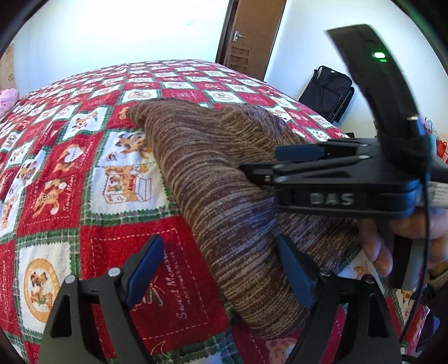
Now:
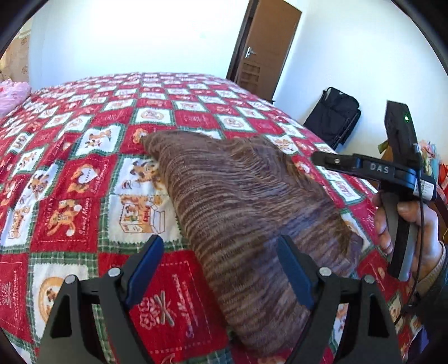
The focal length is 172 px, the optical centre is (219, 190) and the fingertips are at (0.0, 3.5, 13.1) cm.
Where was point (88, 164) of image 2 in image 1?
[74, 144]
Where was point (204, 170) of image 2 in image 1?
[193, 129]
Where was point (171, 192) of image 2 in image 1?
[157, 151]
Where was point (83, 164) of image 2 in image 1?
[69, 145]
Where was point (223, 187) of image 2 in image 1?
[213, 146]
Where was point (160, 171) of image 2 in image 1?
[147, 137]
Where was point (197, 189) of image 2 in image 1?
[187, 144]
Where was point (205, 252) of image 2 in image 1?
[196, 208]
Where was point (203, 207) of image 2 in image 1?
[193, 159]
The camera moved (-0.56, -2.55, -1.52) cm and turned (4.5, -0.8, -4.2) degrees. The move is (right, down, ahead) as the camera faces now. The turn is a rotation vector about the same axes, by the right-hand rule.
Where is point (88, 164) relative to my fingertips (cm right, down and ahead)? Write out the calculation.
Same point in image 1: (74, 144)
Lens distortion: too large to triangulate
Depth ≈ 18.0 cm
Right of the camera ≈ -17.6 cm
Down from the camera ≈ -3.6 cm
Offset = (right, down, depth) - fingertips = (-17.6, -3.6, 18.0) - (0.0, 3.5, 13.1) = (-17.6, -7.1, 4.9) cm
Between the fingers? no
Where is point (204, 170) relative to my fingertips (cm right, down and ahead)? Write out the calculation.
Same point in image 1: (193, 129)
Lens distortion: too large to triangulate
Depth ≈ 17.6 cm
Right of the camera = (x - centre x) · depth / focal length = (204 - 219) · 17.6 / 172 = -1.5 cm
Down from the camera = (y - centre y) · depth / focal length = (170 - 190) · 17.6 / 172 = -2.0 cm
Offset = (right, down, depth) - fingertips = (-1.5, -2.0, 17.6) - (0.0, 3.5, 13.1) = (-1.5, -5.5, 4.5) cm
Between the fingers? no
